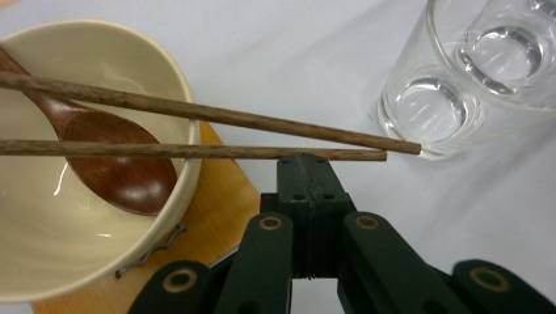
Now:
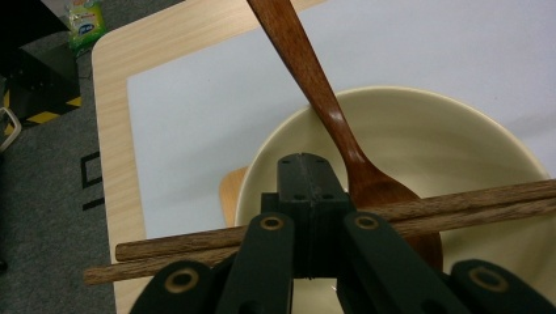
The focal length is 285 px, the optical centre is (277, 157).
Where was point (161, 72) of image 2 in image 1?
out of view
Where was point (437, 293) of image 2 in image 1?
on the gripper
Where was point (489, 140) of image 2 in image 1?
[148, 53]
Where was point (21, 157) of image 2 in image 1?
out of view
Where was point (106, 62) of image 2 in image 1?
out of view
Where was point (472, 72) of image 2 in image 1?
[214, 15]
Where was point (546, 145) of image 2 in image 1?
[273, 63]
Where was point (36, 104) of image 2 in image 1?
out of view
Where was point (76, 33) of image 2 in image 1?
out of view
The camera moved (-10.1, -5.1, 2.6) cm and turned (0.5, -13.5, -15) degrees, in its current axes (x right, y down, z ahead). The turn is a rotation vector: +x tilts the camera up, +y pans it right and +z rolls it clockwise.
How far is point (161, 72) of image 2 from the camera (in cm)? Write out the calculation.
Same point in image 1: out of view, so can't triangulate
Estimated depth ≈ 23.9 cm
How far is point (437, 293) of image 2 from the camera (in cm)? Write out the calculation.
Same point in image 1: it moves with the camera, so can't triangulate
Estimated depth ≈ 4.9 cm
